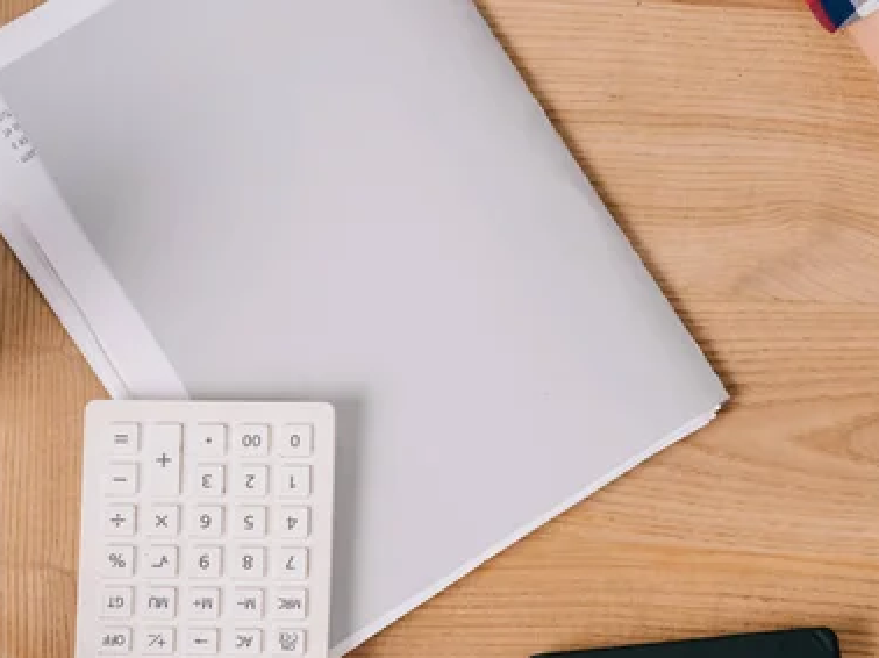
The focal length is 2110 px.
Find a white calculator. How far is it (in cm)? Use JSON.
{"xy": [201, 605], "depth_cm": 94.8}
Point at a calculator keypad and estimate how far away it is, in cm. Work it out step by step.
Location: (208, 540)
Edge pixels: (194, 654), (219, 424)
Size in the image = sqrt((219 - 194)^2 + (654 - 424)^2) = 231 px
Physical size: about 10.4 cm
Depth = focal length * physical size / size in the image = 2110 * 10.4 / 231 = 95.0 cm
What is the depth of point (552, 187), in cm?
98.0
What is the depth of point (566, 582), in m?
0.977
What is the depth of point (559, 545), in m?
0.978
